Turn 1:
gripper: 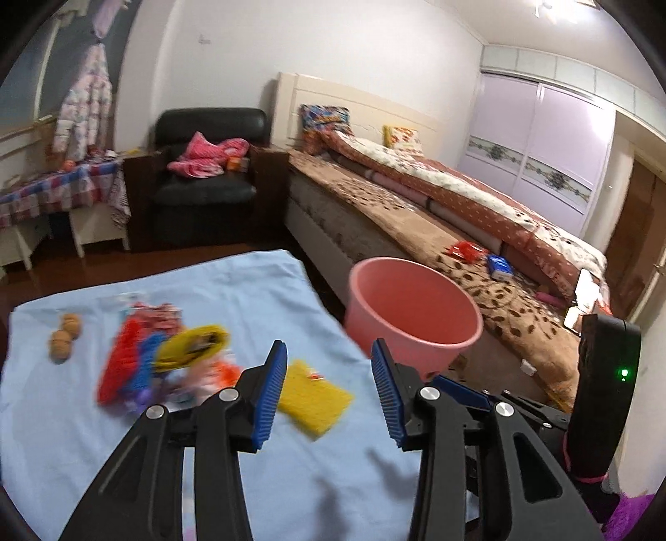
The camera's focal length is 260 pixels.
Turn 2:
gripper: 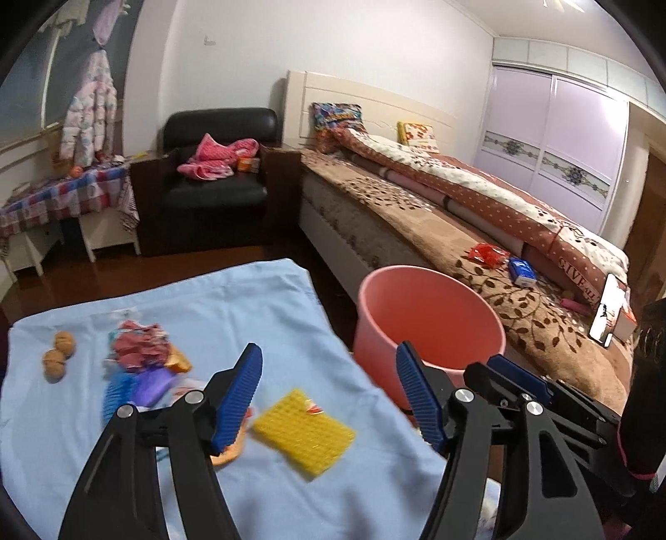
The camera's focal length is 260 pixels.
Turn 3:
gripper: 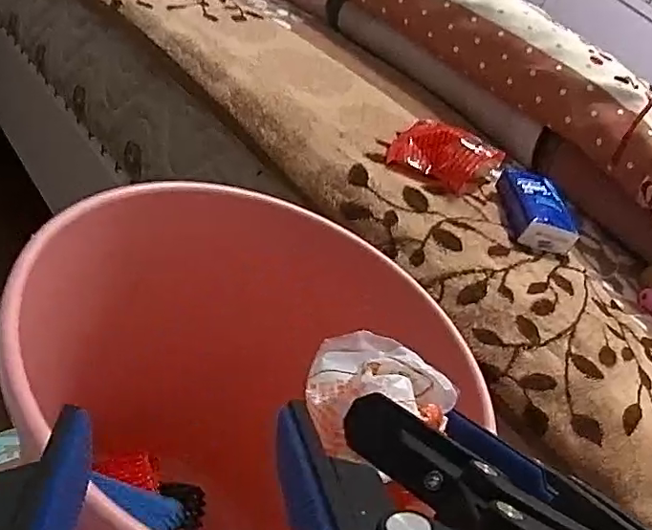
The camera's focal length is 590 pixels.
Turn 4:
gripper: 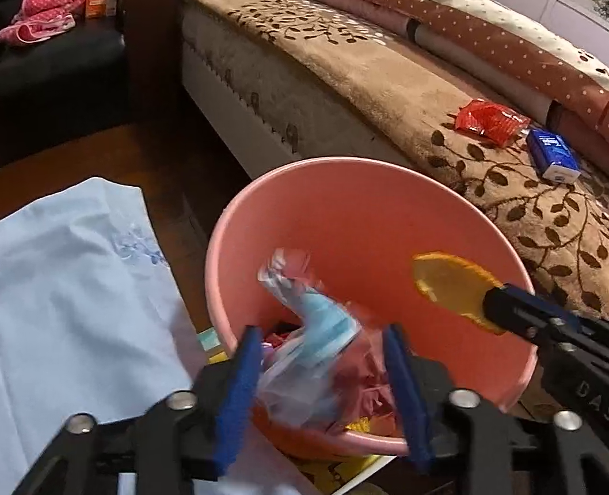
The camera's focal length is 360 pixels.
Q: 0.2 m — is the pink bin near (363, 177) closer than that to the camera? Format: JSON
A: {"value": false}
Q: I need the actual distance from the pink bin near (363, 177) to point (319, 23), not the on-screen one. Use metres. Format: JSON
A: {"value_m": 0.533}
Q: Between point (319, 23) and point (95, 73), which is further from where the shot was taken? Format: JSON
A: {"value": "point (95, 73)"}
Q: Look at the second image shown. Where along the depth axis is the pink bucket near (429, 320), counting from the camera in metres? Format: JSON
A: {"value_m": 0.438}
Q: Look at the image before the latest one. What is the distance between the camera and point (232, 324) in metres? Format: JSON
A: {"value_m": 0.349}
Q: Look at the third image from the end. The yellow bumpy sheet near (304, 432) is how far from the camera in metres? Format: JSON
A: {"value_m": 0.198}
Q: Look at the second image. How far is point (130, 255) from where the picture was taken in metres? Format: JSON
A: {"value_m": 1.170}
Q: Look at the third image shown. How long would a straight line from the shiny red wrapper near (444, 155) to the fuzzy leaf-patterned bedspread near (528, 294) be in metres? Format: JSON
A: {"value_m": 0.137}
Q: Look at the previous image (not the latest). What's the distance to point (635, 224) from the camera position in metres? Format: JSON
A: {"value_m": 0.539}
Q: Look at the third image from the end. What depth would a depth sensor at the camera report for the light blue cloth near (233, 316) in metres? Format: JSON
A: {"value_m": 0.317}
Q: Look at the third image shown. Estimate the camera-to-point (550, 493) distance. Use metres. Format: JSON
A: {"value_m": 0.182}
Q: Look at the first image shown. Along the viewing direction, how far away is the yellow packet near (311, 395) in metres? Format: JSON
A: {"value_m": 0.238}
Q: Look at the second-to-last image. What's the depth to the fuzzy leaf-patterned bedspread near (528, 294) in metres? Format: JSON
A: {"value_m": 0.424}
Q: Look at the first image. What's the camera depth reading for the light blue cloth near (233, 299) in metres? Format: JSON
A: {"value_m": 0.345}
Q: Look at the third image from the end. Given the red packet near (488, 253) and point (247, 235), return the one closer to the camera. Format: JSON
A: {"value": "red packet near (488, 253)"}
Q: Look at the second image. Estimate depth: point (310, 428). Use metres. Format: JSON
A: {"value_m": 0.202}
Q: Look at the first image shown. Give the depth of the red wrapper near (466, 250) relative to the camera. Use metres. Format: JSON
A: {"value_m": 0.579}
